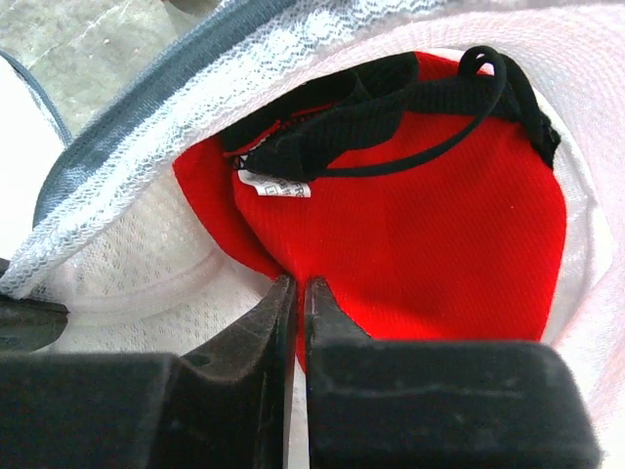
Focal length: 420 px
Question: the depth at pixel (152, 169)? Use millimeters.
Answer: 73 mm.

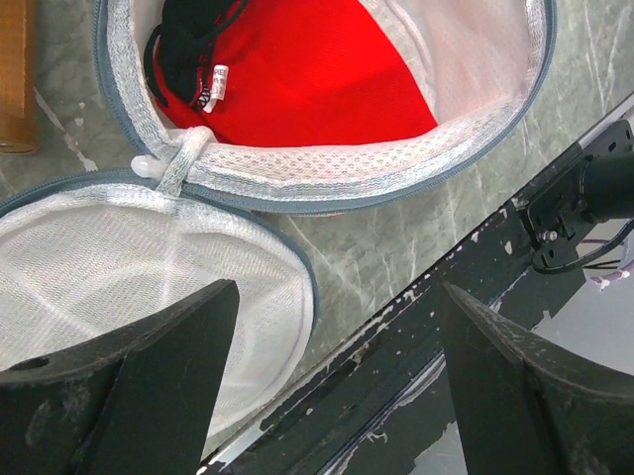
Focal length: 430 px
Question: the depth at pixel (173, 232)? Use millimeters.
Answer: 171 mm.

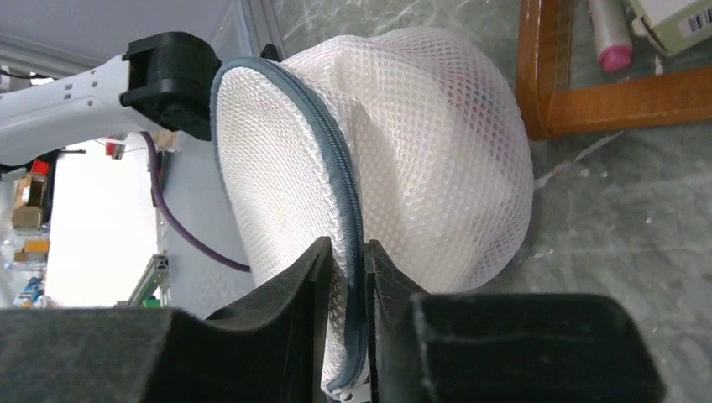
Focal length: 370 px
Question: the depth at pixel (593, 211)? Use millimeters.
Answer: 184 mm.

